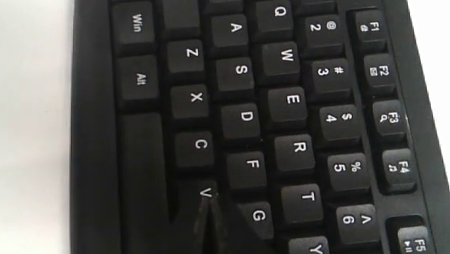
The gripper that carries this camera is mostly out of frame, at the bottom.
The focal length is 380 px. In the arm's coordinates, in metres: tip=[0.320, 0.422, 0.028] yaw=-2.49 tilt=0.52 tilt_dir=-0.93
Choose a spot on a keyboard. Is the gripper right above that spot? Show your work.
Keyboard: at (266, 86)
Spot straight below the gripper: (206, 237)
Offset right in the picture ≈ 0.023 m
Offset up in the picture ≈ 0.058 m
Picture right, in the arm's axes = (cos(yaw), sin(yaw)) = (cos(-2.49), sin(-2.49)) = (-0.795, -0.606)
Picture up, in the arm's axes = (-sin(yaw), cos(yaw)) = (0.606, -0.795)
Move = offset right × picture right + offset up × picture up = 0.023 × (-0.795, -0.606) + 0.058 × (0.606, -0.795) = (0.017, -0.060) m
New position = tip + move = (0.320, 0.422) + (0.017, -0.060) = (0.337, 0.362) m
Length of the move = √(0.017² + (-0.060)²) = 0.062 m
Lined up (within 0.02 m)? 0.062 ≥ 0.02, so no
